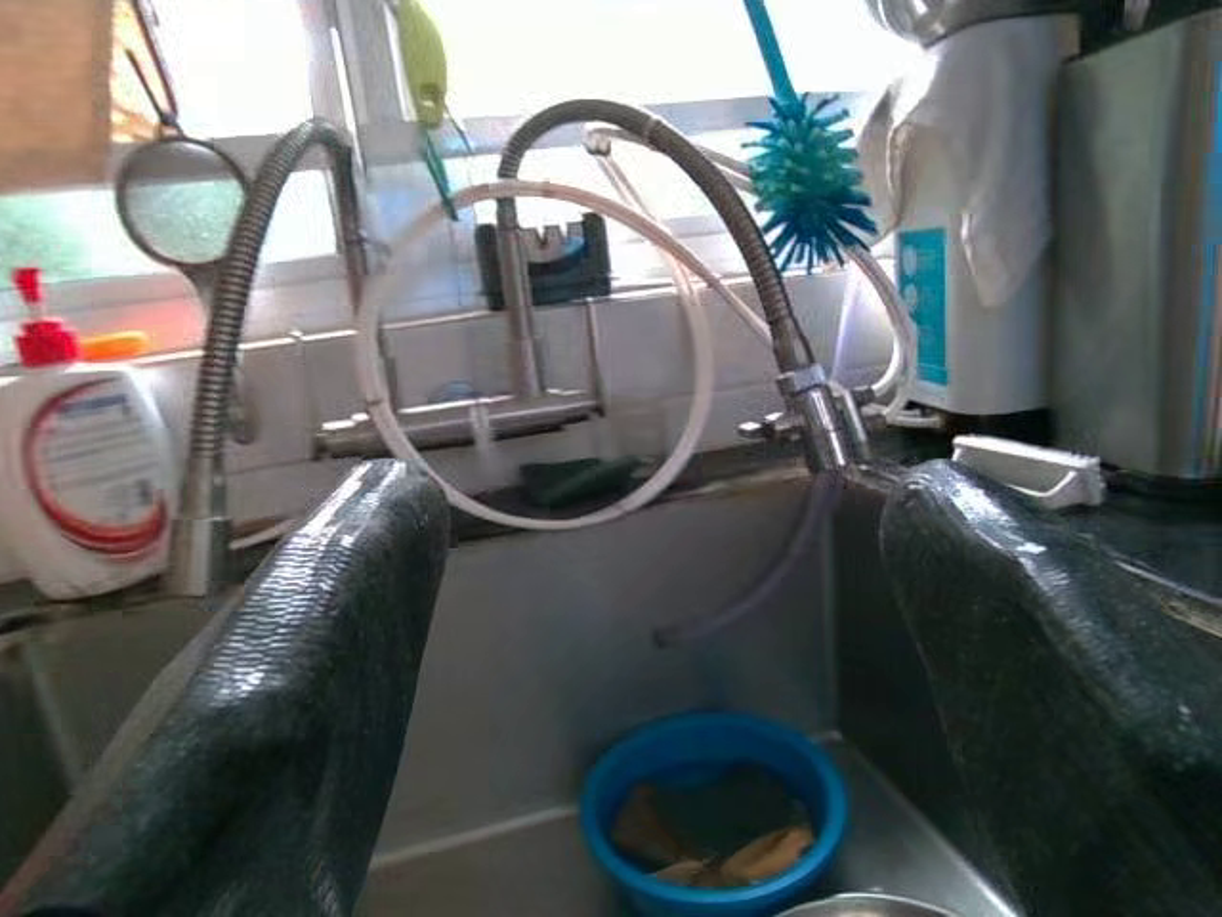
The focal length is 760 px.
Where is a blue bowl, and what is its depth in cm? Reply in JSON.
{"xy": [694, 740], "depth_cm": 51.7}
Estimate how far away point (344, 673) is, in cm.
6.4
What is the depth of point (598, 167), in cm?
50.2
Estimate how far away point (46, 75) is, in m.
0.428
